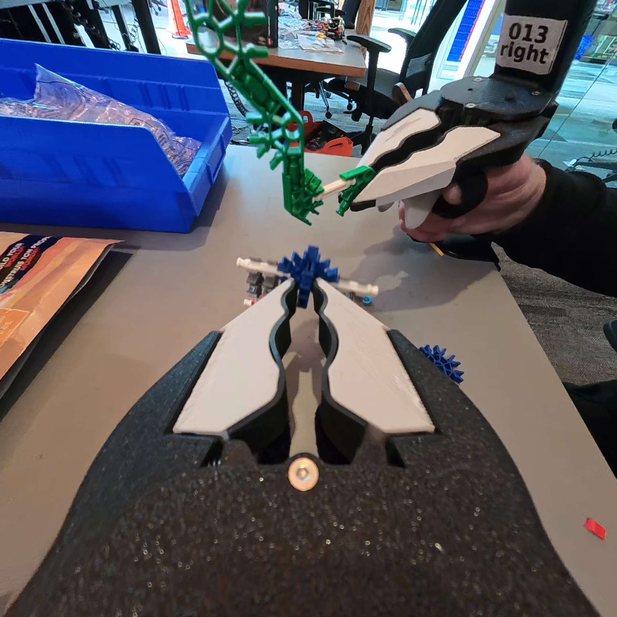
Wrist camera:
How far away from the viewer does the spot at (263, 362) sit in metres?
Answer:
~0.082 metres
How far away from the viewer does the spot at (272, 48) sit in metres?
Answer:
~1.146 metres
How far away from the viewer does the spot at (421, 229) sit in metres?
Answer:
~0.247 metres
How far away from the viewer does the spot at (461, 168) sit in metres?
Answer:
~0.158 metres
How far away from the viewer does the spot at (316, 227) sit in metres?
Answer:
~0.303 metres
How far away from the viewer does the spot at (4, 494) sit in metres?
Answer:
~0.139 metres
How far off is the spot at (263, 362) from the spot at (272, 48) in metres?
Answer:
~1.588 metres
